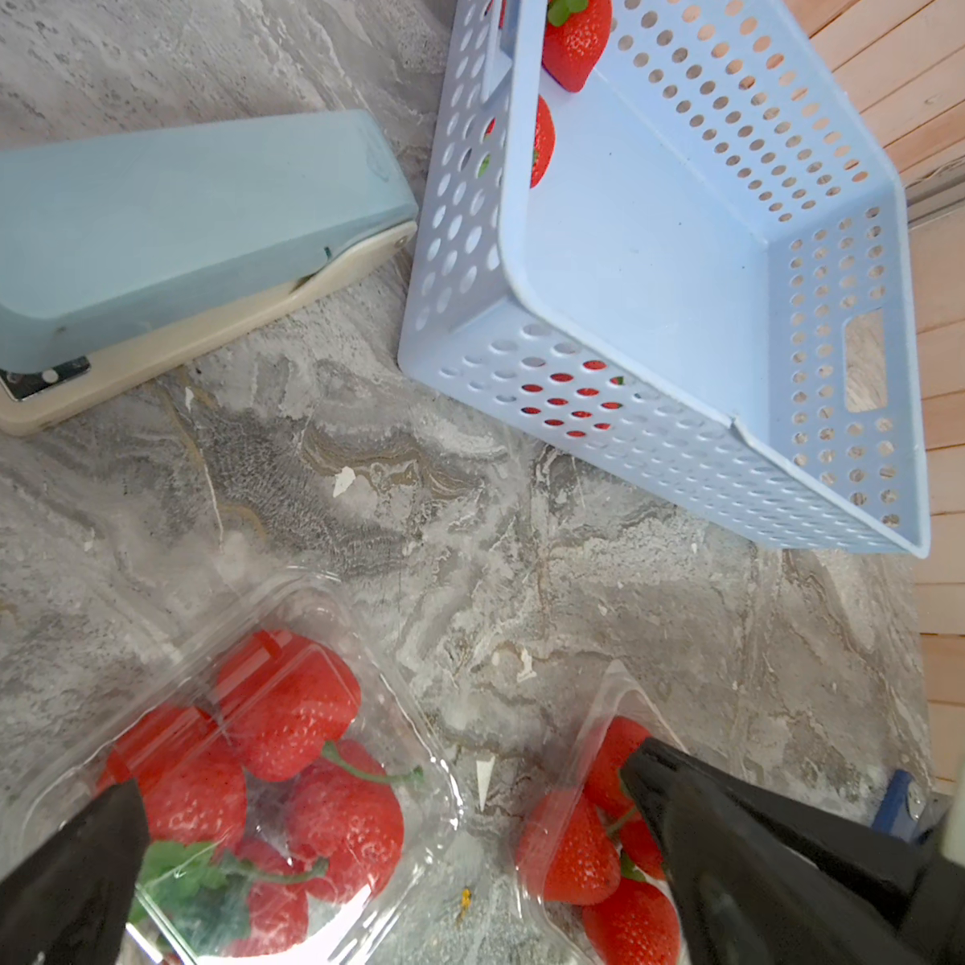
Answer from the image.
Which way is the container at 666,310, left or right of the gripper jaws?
right
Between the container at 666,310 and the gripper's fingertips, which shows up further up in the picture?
the container at 666,310
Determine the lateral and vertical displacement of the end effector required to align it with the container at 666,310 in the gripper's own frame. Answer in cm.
16.4 right and 3.1 up
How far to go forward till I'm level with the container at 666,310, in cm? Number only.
28.6
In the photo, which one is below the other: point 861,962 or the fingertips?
point 861,962
